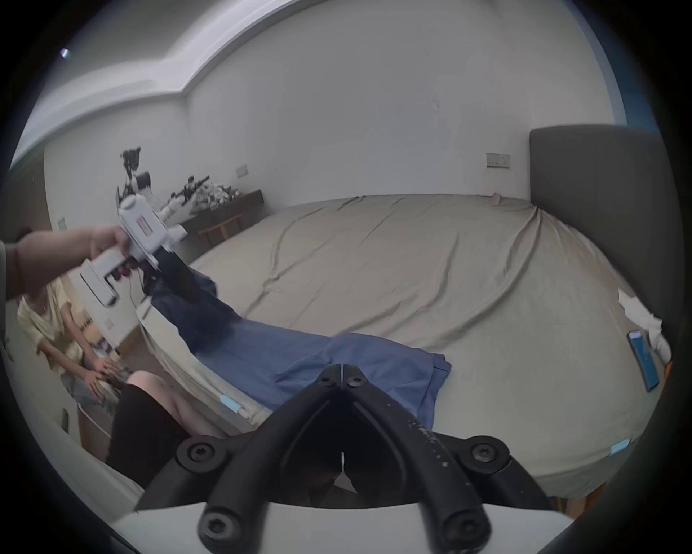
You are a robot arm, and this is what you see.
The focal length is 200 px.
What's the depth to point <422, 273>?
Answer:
It's 49.5 cm away.
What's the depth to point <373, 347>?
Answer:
It's 27.6 cm away.
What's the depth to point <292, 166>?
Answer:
It's 152.6 cm away.
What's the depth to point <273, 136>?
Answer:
It's 142.0 cm away.
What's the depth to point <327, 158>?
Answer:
It's 139.8 cm away.
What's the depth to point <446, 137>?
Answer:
It's 102.6 cm away.
